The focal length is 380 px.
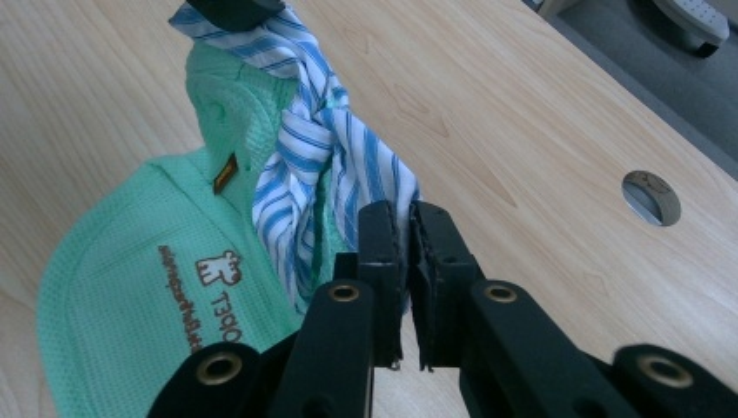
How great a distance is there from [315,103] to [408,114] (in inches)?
7.44

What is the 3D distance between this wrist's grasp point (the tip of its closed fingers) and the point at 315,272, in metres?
0.027

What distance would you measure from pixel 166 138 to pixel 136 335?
0.125 metres

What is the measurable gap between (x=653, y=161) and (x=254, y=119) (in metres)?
0.323

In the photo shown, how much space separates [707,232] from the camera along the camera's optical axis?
0.937ft

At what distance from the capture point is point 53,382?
0.182 metres

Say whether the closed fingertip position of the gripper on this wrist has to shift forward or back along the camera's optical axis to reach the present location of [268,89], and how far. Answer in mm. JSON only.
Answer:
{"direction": "forward", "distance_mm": 31}

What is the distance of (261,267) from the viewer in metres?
0.215

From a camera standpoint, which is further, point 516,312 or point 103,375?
point 103,375

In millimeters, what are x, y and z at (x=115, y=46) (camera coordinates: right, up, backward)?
(-184, 119, -274)

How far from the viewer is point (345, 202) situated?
3.91 inches

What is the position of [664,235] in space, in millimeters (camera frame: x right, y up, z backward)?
(220, -20, -279)

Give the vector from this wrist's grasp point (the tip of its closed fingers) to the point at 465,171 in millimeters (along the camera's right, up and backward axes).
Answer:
(62, 33, -162)

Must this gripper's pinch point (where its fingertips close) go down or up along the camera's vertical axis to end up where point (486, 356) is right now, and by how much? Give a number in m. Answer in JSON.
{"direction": "down", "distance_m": 0.017}

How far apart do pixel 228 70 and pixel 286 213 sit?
0.249 feet

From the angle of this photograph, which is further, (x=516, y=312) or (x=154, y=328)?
(x=154, y=328)

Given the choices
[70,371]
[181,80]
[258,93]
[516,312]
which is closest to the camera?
[516,312]

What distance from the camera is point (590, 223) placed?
27.2cm

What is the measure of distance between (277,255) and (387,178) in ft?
0.123

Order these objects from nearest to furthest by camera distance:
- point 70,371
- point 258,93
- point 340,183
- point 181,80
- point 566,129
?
point 340,183 < point 258,93 < point 70,371 < point 181,80 < point 566,129

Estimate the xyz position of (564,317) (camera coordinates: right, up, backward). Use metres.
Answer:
(0.124, -0.069, -0.238)

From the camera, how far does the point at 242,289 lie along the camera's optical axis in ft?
0.695

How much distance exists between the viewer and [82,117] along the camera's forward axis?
0.246 m

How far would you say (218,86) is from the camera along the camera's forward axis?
0.151 meters

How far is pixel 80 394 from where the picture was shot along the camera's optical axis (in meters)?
0.181

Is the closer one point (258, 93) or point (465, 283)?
point (465, 283)

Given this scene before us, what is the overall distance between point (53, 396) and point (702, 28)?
5.809 feet
